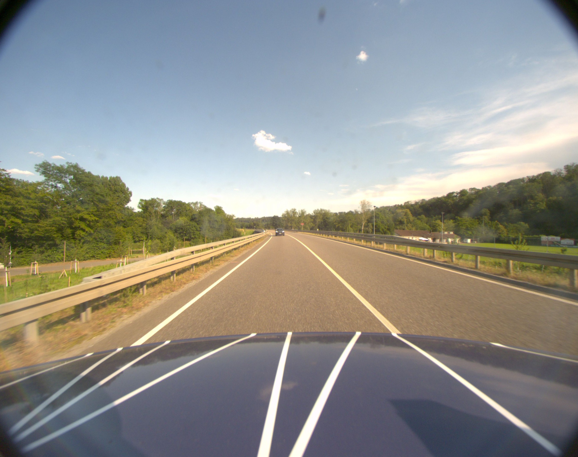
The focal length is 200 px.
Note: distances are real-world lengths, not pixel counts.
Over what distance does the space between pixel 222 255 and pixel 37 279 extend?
93.3ft

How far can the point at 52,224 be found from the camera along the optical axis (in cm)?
3472

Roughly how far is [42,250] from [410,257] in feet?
184

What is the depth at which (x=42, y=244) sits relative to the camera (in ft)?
115

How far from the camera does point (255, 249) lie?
16659 mm

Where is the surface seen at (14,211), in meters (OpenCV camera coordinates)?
(-43.05, -3.02, 31.67)

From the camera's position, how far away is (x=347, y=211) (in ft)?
252

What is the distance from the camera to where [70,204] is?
146 ft

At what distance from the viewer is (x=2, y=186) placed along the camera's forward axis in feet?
105

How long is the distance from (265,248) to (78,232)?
141 ft

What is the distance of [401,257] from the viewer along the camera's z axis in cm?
989

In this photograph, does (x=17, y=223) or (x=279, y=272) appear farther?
(x=17, y=223)

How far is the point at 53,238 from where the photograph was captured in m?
35.3

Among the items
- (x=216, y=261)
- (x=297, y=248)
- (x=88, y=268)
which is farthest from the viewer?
(x=88, y=268)

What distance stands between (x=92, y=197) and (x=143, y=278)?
53.6 m

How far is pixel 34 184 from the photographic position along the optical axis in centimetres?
3603

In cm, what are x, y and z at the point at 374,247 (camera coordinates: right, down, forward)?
(605, 121, 1458)

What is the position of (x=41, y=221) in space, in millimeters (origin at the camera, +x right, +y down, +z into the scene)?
(-47657, -1687, 38943)

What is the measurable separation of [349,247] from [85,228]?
163 ft

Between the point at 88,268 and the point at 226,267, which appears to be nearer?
the point at 226,267

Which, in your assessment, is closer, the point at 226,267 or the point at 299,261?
the point at 226,267

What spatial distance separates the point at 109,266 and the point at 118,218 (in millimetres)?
16511

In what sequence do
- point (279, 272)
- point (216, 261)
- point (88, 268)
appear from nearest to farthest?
point (279, 272), point (216, 261), point (88, 268)
